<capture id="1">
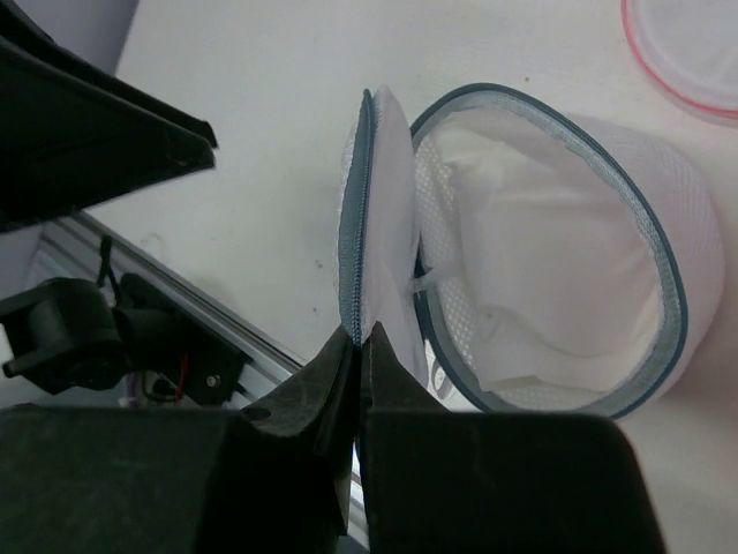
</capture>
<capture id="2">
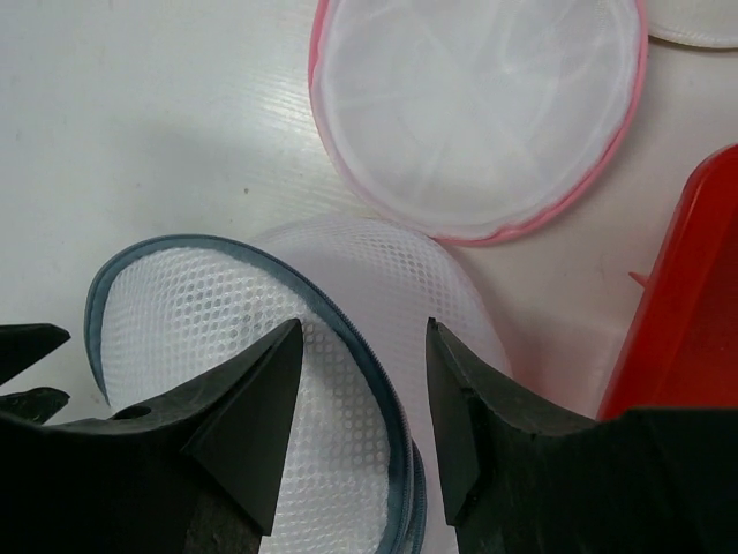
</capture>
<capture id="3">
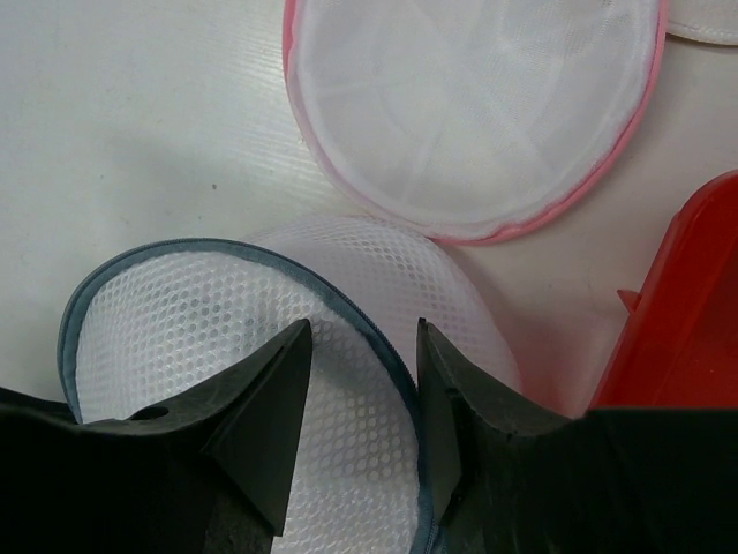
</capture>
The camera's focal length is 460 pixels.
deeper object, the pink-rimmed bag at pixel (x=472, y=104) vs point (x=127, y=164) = point (x=127, y=164)
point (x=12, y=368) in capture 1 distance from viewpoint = 32.9cm
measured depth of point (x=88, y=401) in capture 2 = 36.8cm
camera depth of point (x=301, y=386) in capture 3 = 13.1cm
